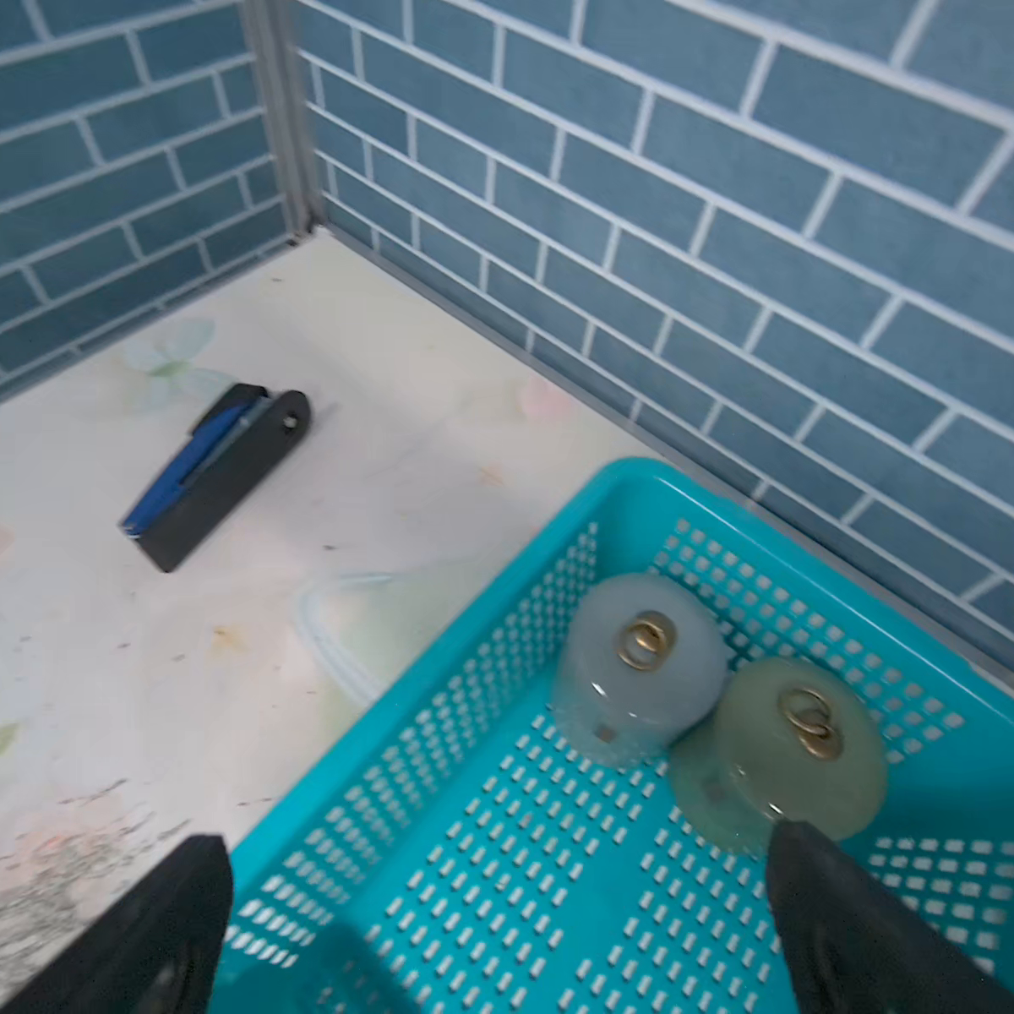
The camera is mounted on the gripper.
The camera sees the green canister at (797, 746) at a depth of 0.27 m.
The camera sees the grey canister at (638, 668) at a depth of 0.29 m.
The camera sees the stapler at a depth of 0.41 m.
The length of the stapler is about 0.15 m.
